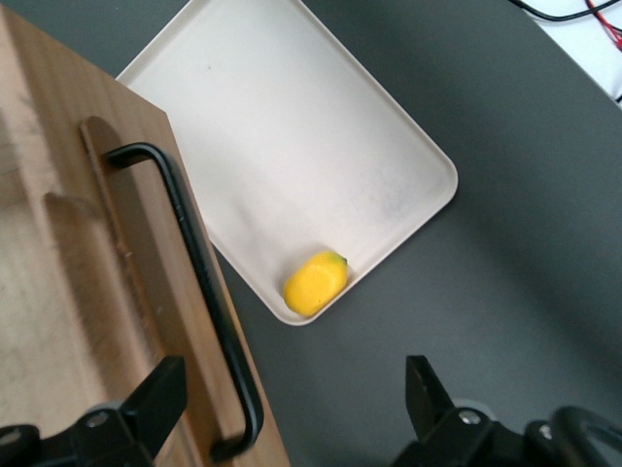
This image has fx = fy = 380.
Determine the 3D coordinates of the handle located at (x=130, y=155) in the camera frame, defined as x right, y down, z forward, and express them in mm.
[-93, -40, 188]
Report the vector from the camera to the lemon as three numbers in mm, with axes x right, y down, z forward.
[6, 49, 401]
